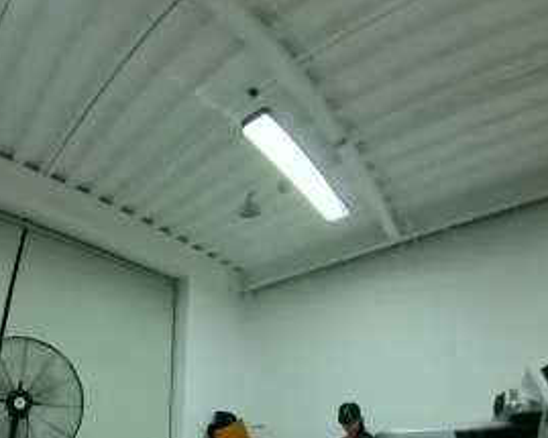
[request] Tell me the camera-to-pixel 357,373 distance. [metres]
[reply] 2.86
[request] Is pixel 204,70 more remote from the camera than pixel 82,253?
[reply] No
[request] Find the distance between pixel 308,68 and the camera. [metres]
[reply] 2.00
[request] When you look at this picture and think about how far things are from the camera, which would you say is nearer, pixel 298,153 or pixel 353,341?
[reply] pixel 298,153
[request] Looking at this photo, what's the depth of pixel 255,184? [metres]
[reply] 2.78
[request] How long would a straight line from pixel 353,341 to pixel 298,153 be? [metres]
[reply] 1.98
